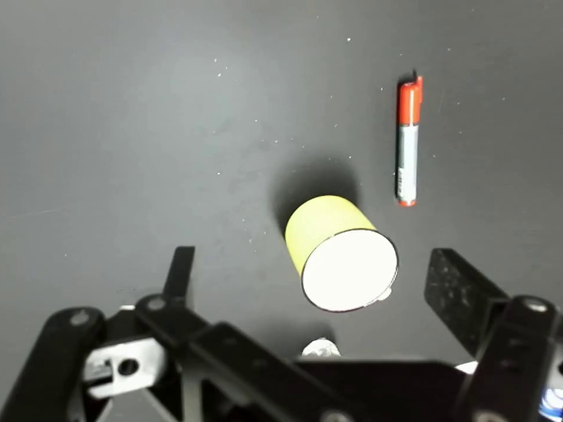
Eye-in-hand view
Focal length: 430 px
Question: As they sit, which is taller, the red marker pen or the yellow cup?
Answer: yellow cup

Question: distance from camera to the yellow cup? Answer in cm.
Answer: 40.1

